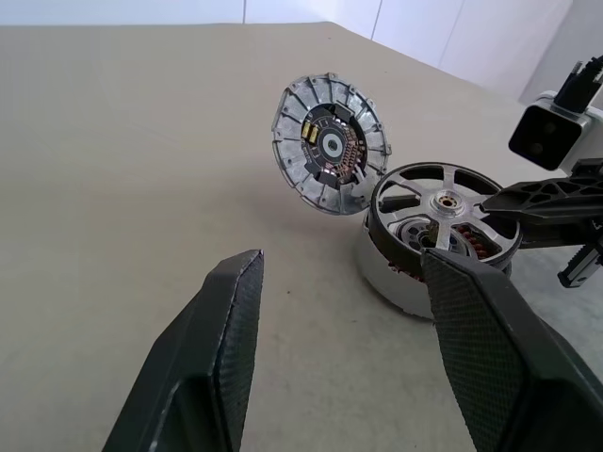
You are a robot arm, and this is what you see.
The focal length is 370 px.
The nearer to the camera, of the spot at pixel (x=356, y=395) and the rotor located at (x=442, y=221), is the spot at pixel (x=356, y=395).
From where the picture was taken, the grey ribbed disc located at (x=329, y=142) is about 23.0cm away.
Comparing how far the spot at pixel (x=372, y=36) and the spot at pixel (x=489, y=261) are from the camera, the nearer is the spot at pixel (x=489, y=261).
